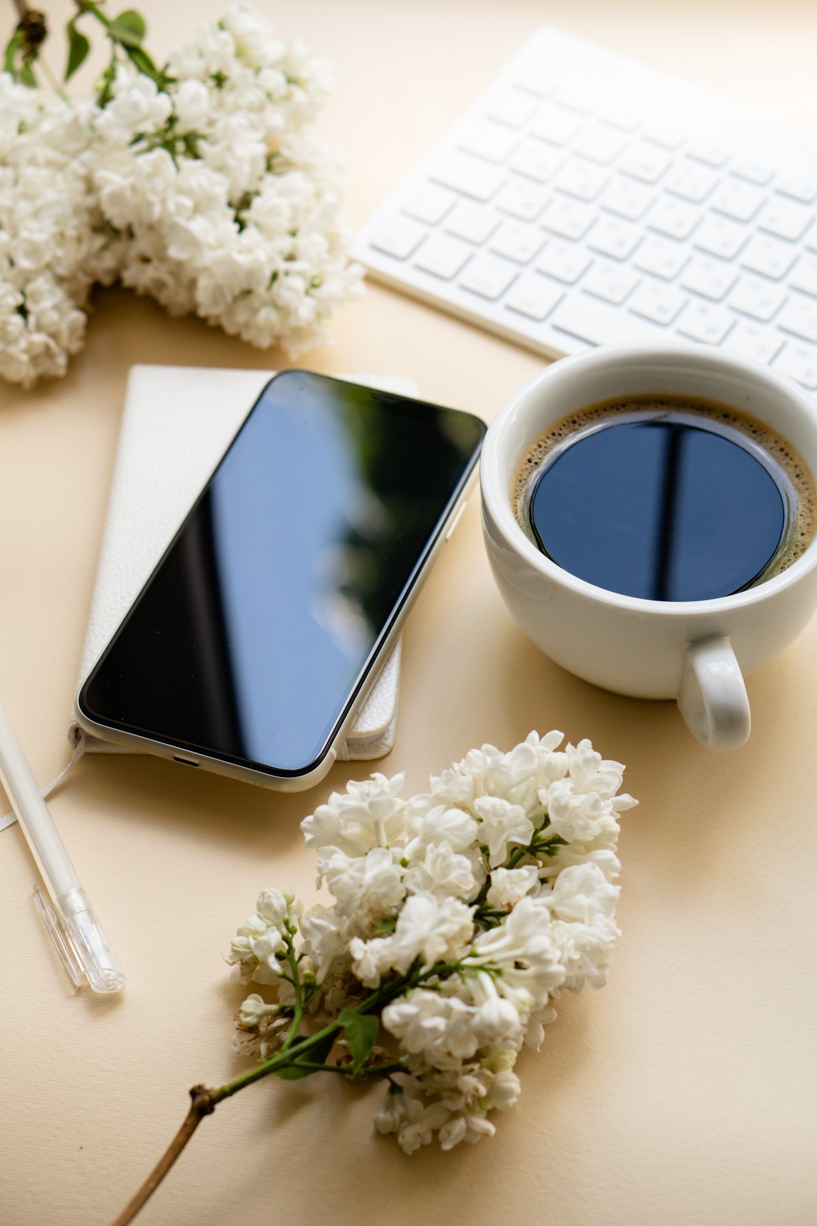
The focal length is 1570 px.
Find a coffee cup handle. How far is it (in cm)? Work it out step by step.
Position in the image: (714, 695)
Endpoints: (705, 639), (723, 748)
Apparent span = sqrt((723 - 705)^2 + (748 - 639)^2) = 110 px
True span: about 3.0 cm
Distance from the camera = focal length * true span / apparent span = 1570 * 3.0 / 110 = 42.8 cm
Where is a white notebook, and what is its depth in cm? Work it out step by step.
Position in the image: (164, 498)
Endpoints: (139, 366), (348, 759)
Apparent span = sqrt((348 - 139)^2 + (759 - 366)^2) = 445 px
True span: about 15.0 cm
Distance from the camera = focal length * true span / apparent span = 1570 * 15.0 / 445 = 52.9 cm
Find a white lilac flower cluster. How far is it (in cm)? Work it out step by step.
Position in the image: (447, 923)
Endpoints: (267, 1056), (598, 754)
Apparent span = sqrt((598 - 267)^2 + (1056 - 754)^2) = 448 px
True span: about 11.3 cm
Distance from the camera = focal length * true span / apparent span = 1570 * 11.3 / 448 = 39.6 cm
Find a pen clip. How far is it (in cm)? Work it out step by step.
Position in the image: (60, 939)
Endpoints: (35, 883), (81, 985)
Apparent span = sqrt((81 - 35)^2 + (985 - 883)^2) = 112 px
True span: about 3.2 cm
Distance from the camera = focal length * true span / apparent span = 1570 * 3.2 / 112 = 44.9 cm
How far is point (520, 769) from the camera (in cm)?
40.8
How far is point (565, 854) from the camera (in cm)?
40.8
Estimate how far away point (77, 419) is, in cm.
55.6
